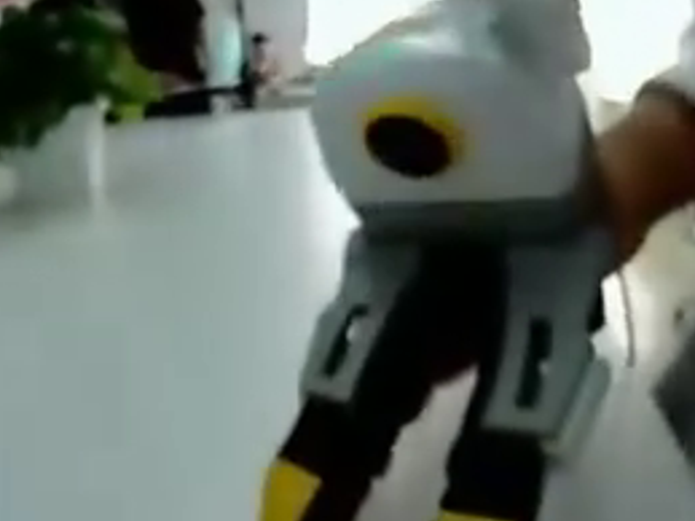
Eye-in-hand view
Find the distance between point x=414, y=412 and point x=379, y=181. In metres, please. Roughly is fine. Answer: 0.08
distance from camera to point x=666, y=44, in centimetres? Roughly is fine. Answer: 444
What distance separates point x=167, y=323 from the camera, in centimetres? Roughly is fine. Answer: 34
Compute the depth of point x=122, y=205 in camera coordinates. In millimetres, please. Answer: 663
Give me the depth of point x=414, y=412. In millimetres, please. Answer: 185
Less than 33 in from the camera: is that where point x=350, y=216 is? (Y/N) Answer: Y.
